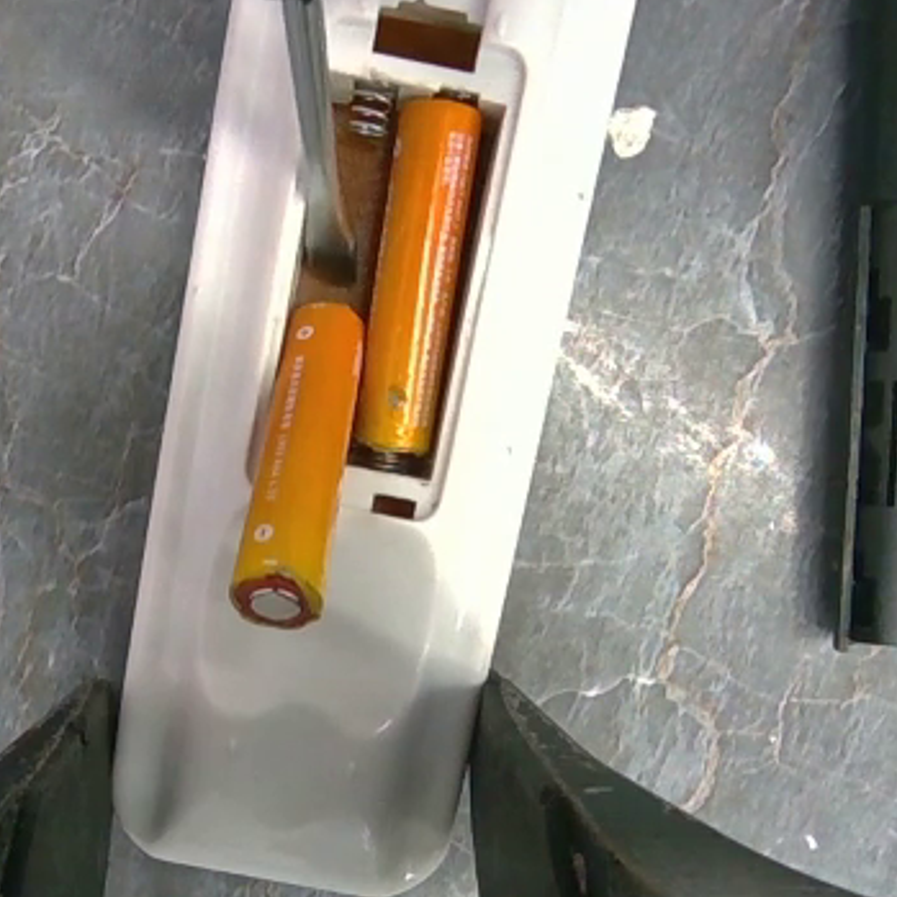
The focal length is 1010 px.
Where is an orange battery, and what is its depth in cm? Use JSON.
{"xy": [281, 564], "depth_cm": 10.5}
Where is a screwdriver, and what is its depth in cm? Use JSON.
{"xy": [327, 253], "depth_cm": 12.4}
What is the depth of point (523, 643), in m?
0.151
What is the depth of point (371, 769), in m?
0.134
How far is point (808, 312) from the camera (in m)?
0.143
